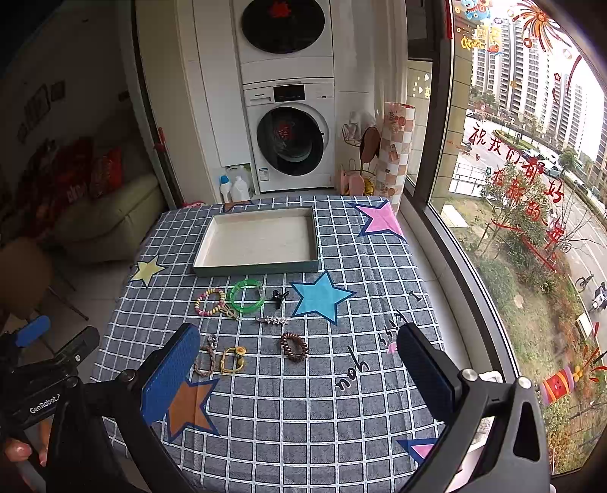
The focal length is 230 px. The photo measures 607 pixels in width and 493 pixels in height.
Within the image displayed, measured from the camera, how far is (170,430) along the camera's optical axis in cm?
28.4

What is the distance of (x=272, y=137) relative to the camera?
142.1 cm

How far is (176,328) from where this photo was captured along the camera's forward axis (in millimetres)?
436

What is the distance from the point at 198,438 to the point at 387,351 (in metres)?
0.369

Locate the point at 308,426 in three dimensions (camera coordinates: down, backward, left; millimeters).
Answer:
(264, -300, -18)

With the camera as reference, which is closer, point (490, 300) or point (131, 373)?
point (131, 373)

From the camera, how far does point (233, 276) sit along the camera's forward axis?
1.728ft

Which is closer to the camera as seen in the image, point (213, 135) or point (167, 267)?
point (167, 267)

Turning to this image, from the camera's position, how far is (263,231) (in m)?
0.627

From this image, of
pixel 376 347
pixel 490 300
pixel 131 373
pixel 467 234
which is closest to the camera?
pixel 131 373

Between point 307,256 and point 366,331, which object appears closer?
point 366,331

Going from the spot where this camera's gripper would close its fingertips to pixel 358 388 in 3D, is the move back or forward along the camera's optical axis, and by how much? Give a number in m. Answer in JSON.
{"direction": "forward", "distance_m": 0.208}

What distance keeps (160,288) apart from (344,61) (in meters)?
1.641

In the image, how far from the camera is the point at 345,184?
5.189ft

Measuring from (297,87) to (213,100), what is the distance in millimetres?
571

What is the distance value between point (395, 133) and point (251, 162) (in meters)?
1.060

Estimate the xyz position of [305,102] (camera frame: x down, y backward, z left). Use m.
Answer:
(-1.023, -1.277, -0.056)

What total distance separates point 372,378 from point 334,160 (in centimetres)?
158.0

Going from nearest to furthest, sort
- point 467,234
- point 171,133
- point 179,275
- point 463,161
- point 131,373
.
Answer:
point 131,373
point 179,275
point 463,161
point 467,234
point 171,133

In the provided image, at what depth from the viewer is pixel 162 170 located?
4.197 feet

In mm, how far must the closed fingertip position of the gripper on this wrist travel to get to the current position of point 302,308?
333

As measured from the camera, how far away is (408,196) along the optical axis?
1442 millimetres

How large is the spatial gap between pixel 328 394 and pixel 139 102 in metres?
1.643

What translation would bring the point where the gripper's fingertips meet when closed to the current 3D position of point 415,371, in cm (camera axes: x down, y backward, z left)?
(1.4, 4.3, -5.2)

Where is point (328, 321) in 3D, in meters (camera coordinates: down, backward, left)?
(0.118, -0.433, -0.060)

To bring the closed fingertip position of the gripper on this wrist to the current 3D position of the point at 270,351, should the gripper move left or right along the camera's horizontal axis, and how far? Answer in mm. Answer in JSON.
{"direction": "left", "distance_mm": 49}

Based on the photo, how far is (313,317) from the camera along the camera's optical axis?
44.0cm
